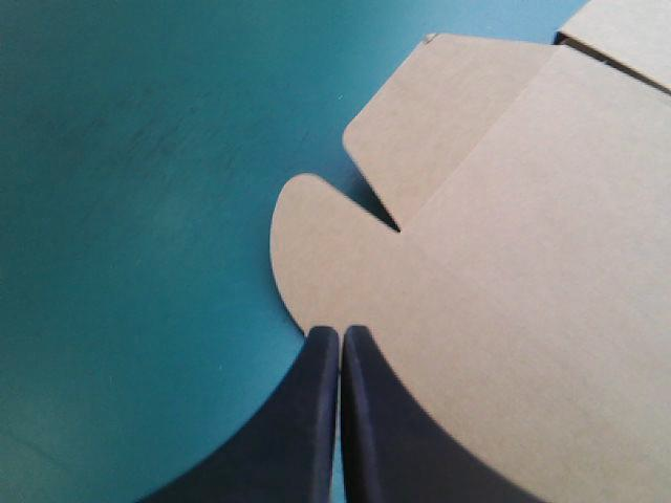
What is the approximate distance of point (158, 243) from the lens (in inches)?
16.18

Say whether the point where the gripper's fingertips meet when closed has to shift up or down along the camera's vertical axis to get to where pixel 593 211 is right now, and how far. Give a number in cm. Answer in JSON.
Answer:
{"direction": "up", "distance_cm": 4.3}

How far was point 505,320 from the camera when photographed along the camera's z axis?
13.67 inches

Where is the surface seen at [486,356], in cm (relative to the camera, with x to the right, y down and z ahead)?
(10.1, 8.6, 34.5)

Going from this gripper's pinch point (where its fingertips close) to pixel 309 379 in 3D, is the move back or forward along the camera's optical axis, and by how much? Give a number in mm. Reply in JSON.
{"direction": "back", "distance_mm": 30}

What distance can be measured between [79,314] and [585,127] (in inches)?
15.11

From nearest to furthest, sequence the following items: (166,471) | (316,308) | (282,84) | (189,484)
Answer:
(189,484)
(166,471)
(316,308)
(282,84)

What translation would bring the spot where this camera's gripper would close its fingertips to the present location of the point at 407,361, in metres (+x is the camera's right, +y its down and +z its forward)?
(0.048, 0.058, 0.227)

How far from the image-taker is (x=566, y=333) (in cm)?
33.5

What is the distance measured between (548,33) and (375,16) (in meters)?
0.174

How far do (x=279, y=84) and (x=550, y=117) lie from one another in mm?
253

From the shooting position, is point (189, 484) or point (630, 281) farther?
point (630, 281)

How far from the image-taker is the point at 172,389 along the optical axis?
1.145ft

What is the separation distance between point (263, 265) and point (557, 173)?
0.724ft

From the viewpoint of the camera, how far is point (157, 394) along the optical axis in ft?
1.140

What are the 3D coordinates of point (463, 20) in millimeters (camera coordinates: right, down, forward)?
(134, -213, 536)

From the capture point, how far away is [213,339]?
0.366m

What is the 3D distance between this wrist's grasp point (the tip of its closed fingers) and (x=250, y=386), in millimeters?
243

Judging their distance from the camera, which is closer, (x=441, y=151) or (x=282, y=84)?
(x=441, y=151)

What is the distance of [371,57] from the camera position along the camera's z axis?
1.695 ft

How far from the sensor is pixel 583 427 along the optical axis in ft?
1.052

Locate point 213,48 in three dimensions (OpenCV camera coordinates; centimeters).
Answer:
(-12.3, -18.3, 53.3)

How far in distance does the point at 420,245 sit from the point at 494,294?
6.0 cm

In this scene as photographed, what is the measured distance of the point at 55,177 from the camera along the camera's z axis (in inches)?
17.85

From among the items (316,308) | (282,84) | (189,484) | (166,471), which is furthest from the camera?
(282,84)

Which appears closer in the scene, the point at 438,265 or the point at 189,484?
the point at 189,484

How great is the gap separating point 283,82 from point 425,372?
0.305 metres
